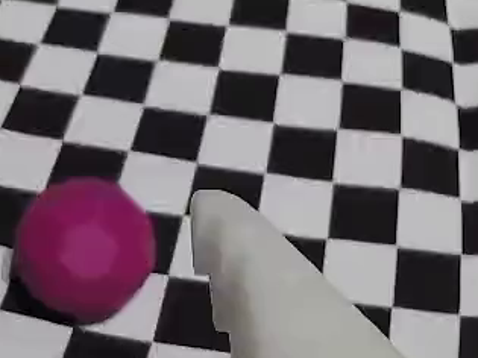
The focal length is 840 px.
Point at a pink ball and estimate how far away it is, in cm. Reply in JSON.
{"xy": [85, 249], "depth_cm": 18.4}
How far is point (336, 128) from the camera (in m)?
0.24
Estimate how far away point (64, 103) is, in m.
0.26
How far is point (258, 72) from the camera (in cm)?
26.4
